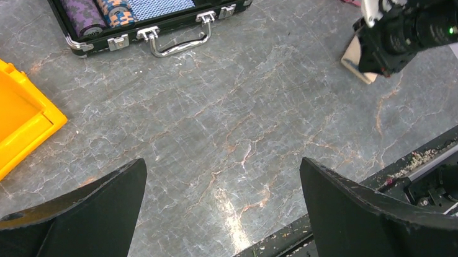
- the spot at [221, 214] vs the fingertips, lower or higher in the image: lower
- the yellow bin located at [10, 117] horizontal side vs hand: left
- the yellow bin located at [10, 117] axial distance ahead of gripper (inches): 5.5
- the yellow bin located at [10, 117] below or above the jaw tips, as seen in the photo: above
